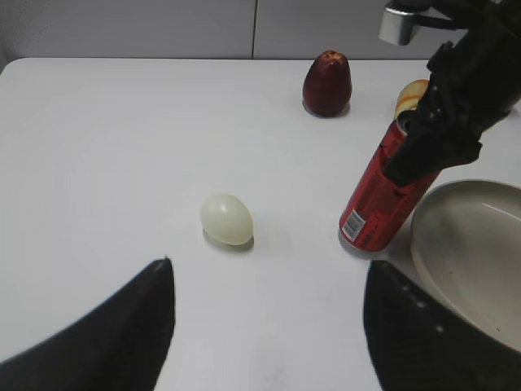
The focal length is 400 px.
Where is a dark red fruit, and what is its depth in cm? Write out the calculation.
Position in the image: (327, 83)
Opposite edges: (327, 50), (327, 117)
Apparent span = 117 − 50 = 67 px
Physical span ≈ 8.7 cm
Depth = focal length × physical span ÷ apparent span = 400 × 8.7 ÷ 67 = 51.9 cm
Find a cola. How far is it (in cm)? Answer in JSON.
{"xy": [378, 195], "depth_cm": 33.8}
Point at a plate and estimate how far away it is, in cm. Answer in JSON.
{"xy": [472, 244], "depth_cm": 40.0}
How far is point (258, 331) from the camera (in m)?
0.333
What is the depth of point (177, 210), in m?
0.419
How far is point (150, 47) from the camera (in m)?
0.622
